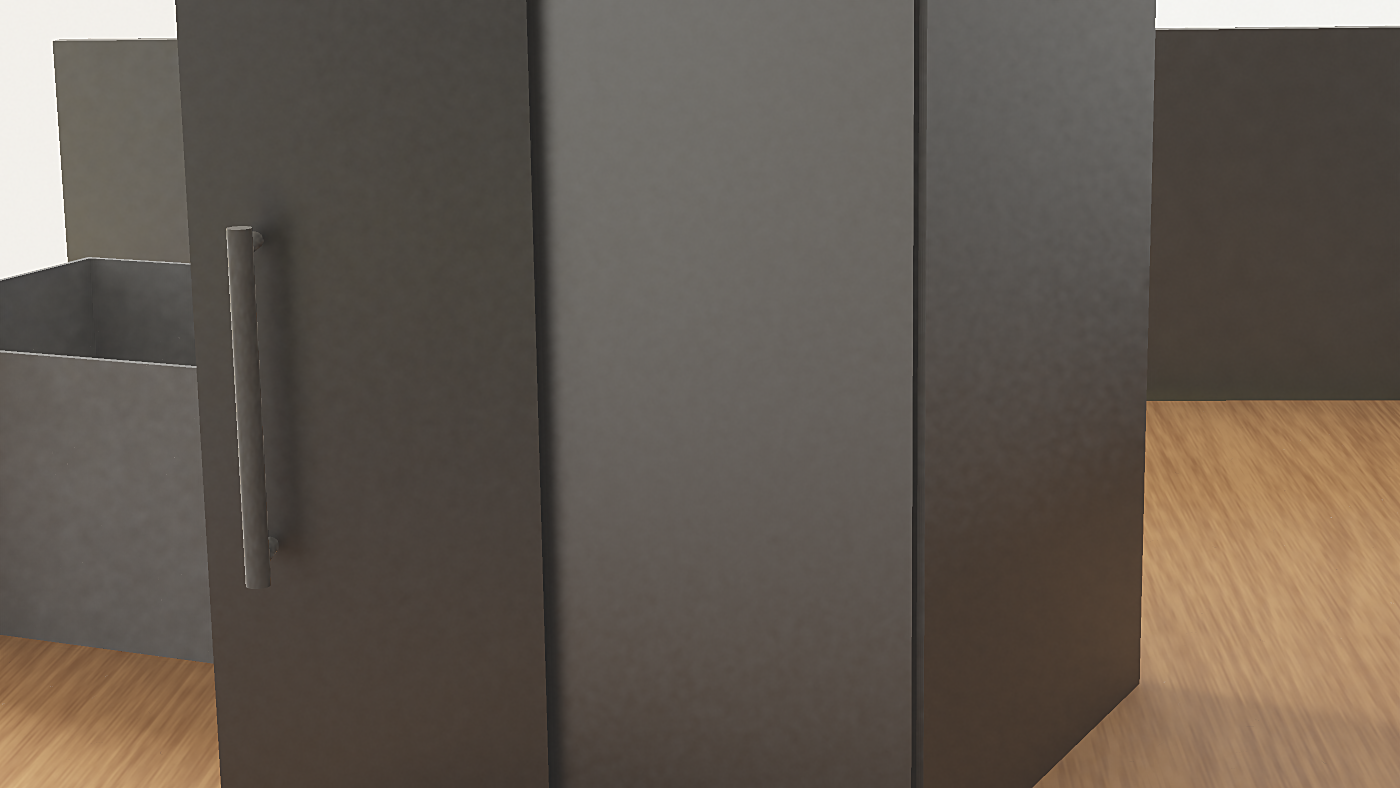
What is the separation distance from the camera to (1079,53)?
1183mm

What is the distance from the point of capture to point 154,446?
140.1cm

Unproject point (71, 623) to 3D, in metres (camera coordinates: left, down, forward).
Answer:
(0.363, 0.132, 1.451)

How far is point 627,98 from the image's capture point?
1077mm

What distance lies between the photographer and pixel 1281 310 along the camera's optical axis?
6.757 ft

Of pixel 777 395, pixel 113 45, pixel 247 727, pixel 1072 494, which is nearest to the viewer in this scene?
pixel 777 395

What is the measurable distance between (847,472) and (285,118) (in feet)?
0.948

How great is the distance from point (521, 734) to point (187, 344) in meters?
0.674

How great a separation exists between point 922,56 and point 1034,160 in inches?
5.56

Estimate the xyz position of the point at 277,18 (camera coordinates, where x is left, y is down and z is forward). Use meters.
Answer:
(0.182, -0.162, 1.086)

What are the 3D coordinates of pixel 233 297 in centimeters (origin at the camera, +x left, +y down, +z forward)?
(20.0, -4.1, 107.8)

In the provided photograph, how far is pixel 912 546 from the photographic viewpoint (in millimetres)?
1057

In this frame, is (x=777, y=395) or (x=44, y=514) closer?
(x=777, y=395)

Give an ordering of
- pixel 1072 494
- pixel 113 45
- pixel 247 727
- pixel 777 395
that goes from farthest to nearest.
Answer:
pixel 113 45 → pixel 1072 494 → pixel 247 727 → pixel 777 395

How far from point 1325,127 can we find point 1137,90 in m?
0.812

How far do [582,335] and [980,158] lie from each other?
191 mm

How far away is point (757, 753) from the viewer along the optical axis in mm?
1112

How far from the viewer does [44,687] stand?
54.35 inches

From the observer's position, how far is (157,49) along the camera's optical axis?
2.069m

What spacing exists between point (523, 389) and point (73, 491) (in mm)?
422

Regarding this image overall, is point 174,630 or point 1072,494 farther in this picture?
point 174,630

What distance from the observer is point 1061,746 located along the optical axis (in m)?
1.248

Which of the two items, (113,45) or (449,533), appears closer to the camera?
(449,533)
